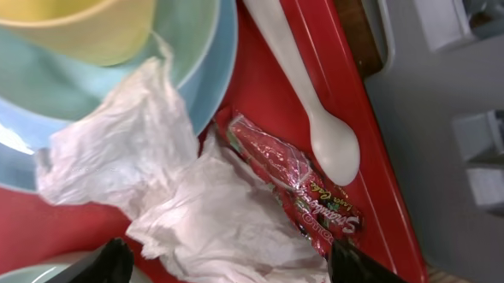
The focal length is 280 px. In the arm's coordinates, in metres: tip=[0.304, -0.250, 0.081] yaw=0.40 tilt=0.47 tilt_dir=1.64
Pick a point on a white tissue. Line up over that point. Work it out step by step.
White tissue: pixel (121, 162)
Going straight down, the gripper lands at: (211, 215)
Error right in the picture: about -0.045 m
Error up in the picture: about 0.029 m
Picture right, in the arm's axes = (cos(yaw), sin(yaw)) = (cos(0.40), sin(0.40)) = (0.921, 0.389)
Picture up, in the arm's axes = (-sin(yaw), cos(yaw)) = (-0.389, 0.921)
Move = error right * picture right + error up * picture up = -0.045 * (0.921, 0.389) + 0.029 * (-0.389, 0.921) = (-0.053, 0.009) m
Goal = tip + move = (0.304, -0.250) + (-0.053, 0.009) = (0.251, -0.241) m
Length of the move = sqrt((-0.053)^2 + 0.009^2) = 0.054 m
Lined up already (within 0.02 m)? 0.054 >= 0.02, so no
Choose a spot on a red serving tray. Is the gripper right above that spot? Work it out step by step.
Red serving tray: pixel (16, 231)
Going straight down, the gripper lands at: (211, 215)
Error right in the picture: about -0.113 m
Error up in the picture: about -0.014 m
Picture right, in the arm's axes = (cos(yaw), sin(yaw)) = (cos(0.40), sin(0.40)) = (0.921, 0.389)
Picture up, in the arm's axes = (-sin(yaw), cos(yaw)) = (-0.389, 0.921)
Move = error right * picture right + error up * picture up = -0.113 * (0.921, 0.389) + (-0.014) * (-0.389, 0.921) = (-0.099, -0.057) m
Goal = tip + move = (0.304, -0.250) + (-0.099, -0.057) = (0.205, -0.307) m
Length of the move = sqrt((-0.099)^2 + (-0.057)^2) = 0.114 m
Lined up (within 0.02 m)? 0.114 >= 0.02, so no
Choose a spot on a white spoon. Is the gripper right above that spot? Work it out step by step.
White spoon: pixel (334, 140)
Going straight down, the gripper lands at: (211, 215)
Error right in the picture: about 0.084 m
Error up in the picture: about 0.042 m
Picture right, in the arm's axes = (cos(yaw), sin(yaw)) = (cos(0.40), sin(0.40)) = (0.921, 0.389)
Picture up, in the arm's axes = (-sin(yaw), cos(yaw)) = (-0.389, 0.921)
Move = error right * picture right + error up * picture up = 0.084 * (0.921, 0.389) + 0.042 * (-0.389, 0.921) = (0.061, 0.071) m
Goal = tip + move = (0.304, -0.250) + (0.061, 0.071) = (0.365, -0.179) m
Length of the move = sqrt(0.061^2 + 0.071^2) = 0.094 m
Lined up (within 0.02 m)? 0.094 >= 0.02, so no
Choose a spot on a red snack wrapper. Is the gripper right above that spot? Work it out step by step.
Red snack wrapper: pixel (326, 218)
Going straight down, the gripper lands at: (211, 215)
Error right in the picture: about 0.076 m
Error up in the picture: about -0.009 m
Picture right, in the arm's axes = (cos(yaw), sin(yaw)) = (cos(0.40), sin(0.40)) = (0.921, 0.389)
Picture up, in the arm's axes = (-sin(yaw), cos(yaw)) = (-0.389, 0.921)
Move = error right * picture right + error up * picture up = 0.076 * (0.921, 0.389) + (-0.009) * (-0.389, 0.921) = (0.073, 0.021) m
Goal = tip + move = (0.304, -0.250) + (0.073, 0.021) = (0.377, -0.229) m
Length of the move = sqrt(0.073^2 + 0.021^2) = 0.076 m
Lined up (within 0.02 m)? 0.076 >= 0.02, so no
